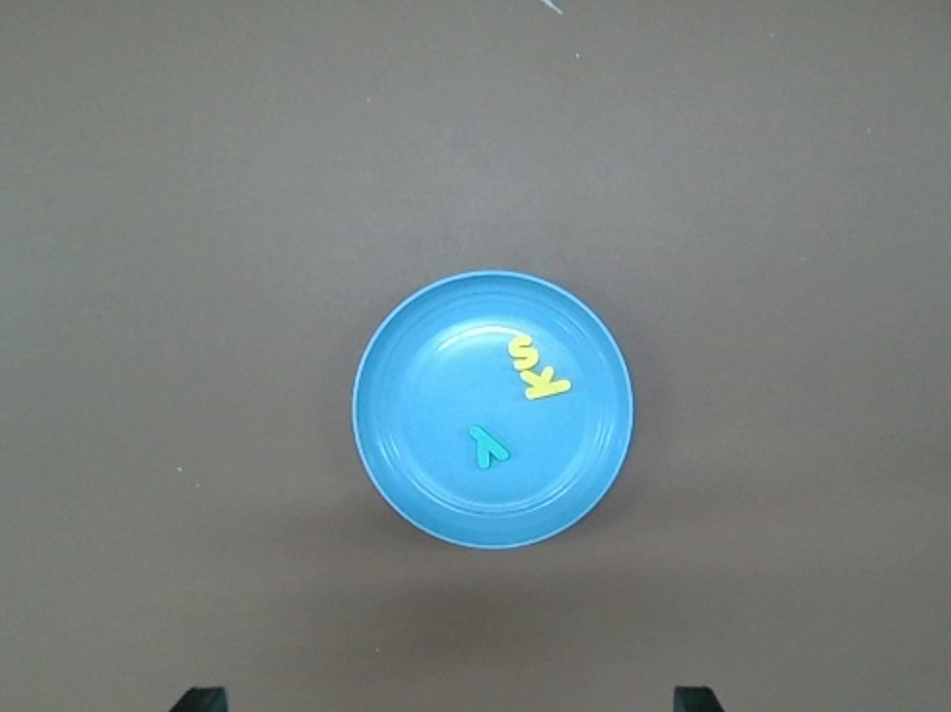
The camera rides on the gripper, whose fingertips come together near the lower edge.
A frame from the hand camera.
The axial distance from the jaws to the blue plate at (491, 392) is 382 millimetres.
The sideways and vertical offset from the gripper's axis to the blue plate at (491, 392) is 3 millimetres to the right and 48 millimetres up.
